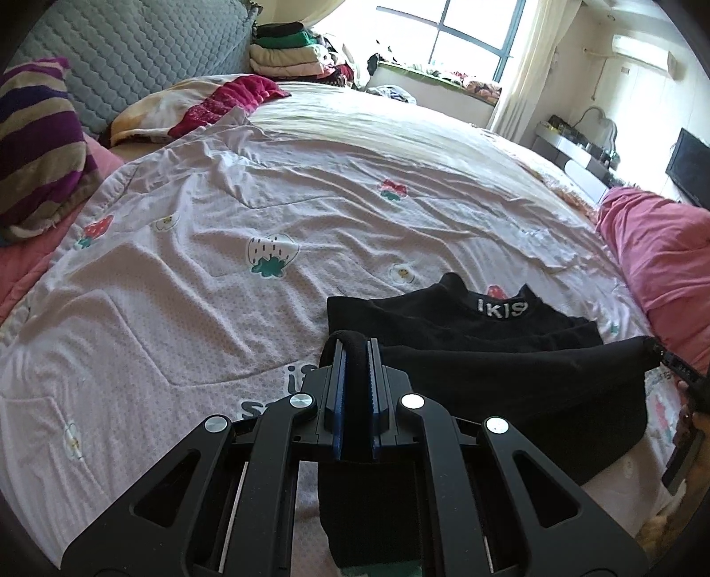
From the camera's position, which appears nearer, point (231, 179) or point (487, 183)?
point (231, 179)

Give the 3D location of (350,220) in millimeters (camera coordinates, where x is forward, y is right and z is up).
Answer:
(355, -5, 82)

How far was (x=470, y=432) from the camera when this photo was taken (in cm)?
6.5

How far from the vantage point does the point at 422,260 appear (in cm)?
34.1

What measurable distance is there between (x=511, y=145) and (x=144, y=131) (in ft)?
5.589

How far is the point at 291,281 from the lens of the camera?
26.9cm

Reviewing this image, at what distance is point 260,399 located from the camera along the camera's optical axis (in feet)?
0.601

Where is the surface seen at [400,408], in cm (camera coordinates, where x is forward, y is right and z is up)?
(7.3, 1.3, -3.7)

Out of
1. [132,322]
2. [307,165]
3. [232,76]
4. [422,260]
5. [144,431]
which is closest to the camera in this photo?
[144,431]

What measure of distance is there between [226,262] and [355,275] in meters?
0.142

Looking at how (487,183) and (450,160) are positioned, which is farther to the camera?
(450,160)

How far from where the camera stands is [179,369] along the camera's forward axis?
182mm

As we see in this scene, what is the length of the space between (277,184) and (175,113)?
42.1 centimetres

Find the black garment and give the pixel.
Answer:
(510, 382)

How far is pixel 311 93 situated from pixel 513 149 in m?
1.099

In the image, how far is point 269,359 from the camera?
0.208 m

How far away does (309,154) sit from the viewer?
488mm

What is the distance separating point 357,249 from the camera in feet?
1.062
